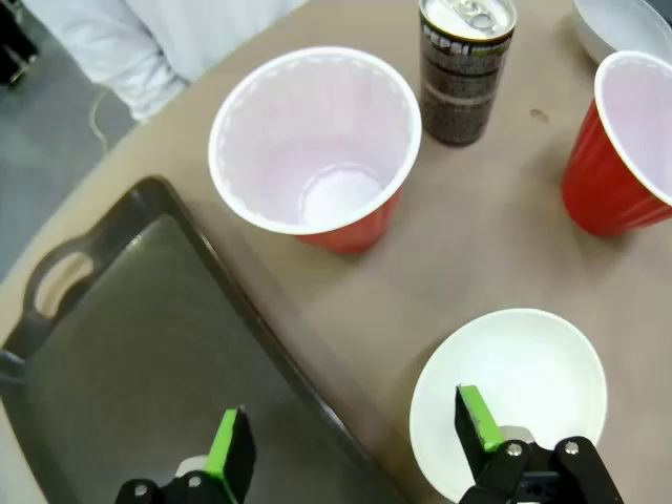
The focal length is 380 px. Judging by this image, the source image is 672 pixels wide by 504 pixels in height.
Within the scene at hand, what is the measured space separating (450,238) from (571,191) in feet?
0.319

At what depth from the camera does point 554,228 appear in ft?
0.811

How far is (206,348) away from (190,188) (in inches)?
4.63

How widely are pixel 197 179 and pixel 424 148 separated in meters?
0.170

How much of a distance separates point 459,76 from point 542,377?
0.194 metres

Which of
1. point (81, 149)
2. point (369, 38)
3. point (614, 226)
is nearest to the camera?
point (614, 226)

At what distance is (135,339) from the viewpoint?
24.7 cm

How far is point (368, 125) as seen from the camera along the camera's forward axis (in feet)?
0.718

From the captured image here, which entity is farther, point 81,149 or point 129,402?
point 81,149

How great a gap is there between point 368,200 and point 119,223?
0.615 ft

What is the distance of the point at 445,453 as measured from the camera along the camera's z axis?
0.204 meters

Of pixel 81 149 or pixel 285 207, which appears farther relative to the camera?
pixel 81 149

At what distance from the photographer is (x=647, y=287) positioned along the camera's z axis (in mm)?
231

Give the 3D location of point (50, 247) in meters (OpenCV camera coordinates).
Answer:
(-0.240, -0.011, 0.270)

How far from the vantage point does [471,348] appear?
8.48 inches

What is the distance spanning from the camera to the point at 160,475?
0.222m

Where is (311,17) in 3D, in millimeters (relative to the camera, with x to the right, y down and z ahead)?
(-15, -224, 303)

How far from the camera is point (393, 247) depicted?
25.1 cm

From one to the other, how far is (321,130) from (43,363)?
0.943ft

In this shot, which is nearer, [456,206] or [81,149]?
[456,206]

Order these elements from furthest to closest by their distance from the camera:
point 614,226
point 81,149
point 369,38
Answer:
point 81,149
point 369,38
point 614,226

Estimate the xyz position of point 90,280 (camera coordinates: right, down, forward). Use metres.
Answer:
(-0.188, 0.016, 0.262)

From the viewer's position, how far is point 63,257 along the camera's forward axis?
0.268 meters
